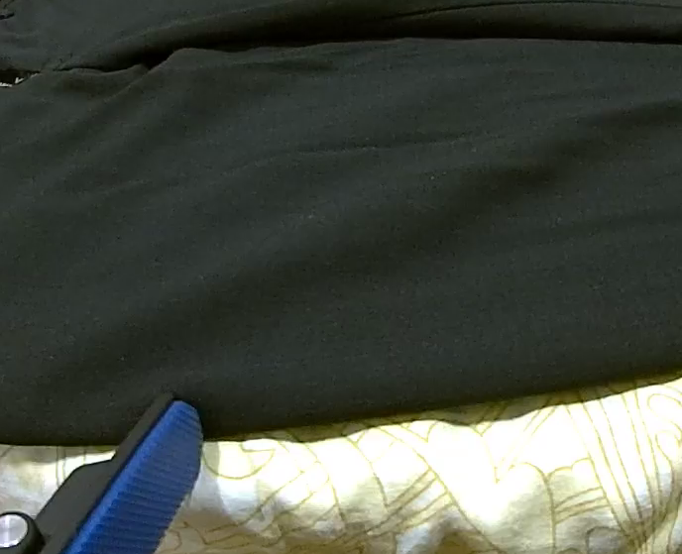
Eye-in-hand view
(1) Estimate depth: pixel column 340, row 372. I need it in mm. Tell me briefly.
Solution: The z-distance from the camera to pixel column 340, row 372 is 118 millimeters.
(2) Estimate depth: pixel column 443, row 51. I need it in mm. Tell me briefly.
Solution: The z-distance from the camera to pixel column 443, row 51 is 228 millimeters.
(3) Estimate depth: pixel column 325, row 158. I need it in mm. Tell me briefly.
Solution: The z-distance from the camera to pixel column 325, row 158 is 177 millimeters.
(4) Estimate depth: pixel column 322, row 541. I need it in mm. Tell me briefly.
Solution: The z-distance from the camera to pixel column 322, row 541 is 109 millimeters.
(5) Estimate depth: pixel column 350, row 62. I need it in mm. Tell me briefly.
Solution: The z-distance from the camera to pixel column 350, row 62 is 231 millimeters.
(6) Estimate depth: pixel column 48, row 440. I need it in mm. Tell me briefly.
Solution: The z-distance from the camera to pixel column 48, row 440 is 119 millimeters.
